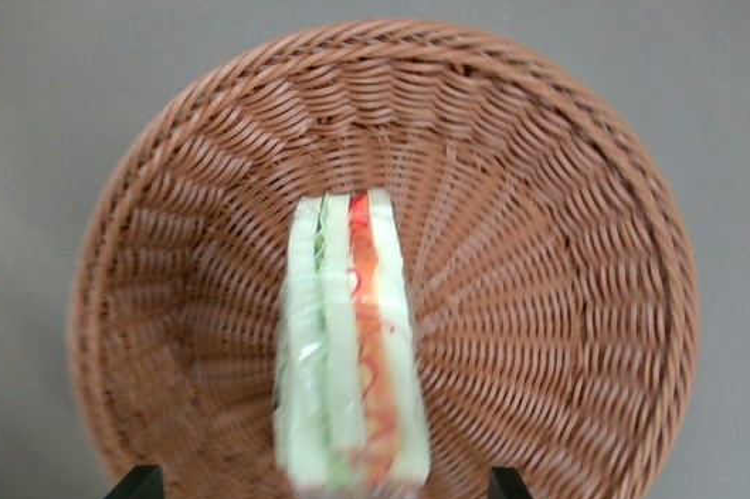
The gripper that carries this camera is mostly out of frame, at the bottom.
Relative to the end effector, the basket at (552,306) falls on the right.
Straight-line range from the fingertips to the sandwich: 4.9 cm.
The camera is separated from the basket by 29.9 cm.
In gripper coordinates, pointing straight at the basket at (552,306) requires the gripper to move up.
